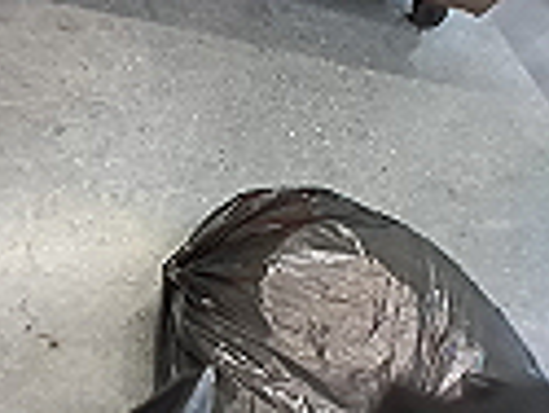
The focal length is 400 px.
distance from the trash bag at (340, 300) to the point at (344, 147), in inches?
Straight line: 17.2 in.
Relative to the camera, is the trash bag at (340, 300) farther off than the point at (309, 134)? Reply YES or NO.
NO
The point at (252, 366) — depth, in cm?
26.4 cm from the camera.
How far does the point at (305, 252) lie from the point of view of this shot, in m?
Looks like 0.286 m.
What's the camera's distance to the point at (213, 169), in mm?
Its depth is about 537 mm.
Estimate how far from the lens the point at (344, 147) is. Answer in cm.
It's about 67.5 cm away.
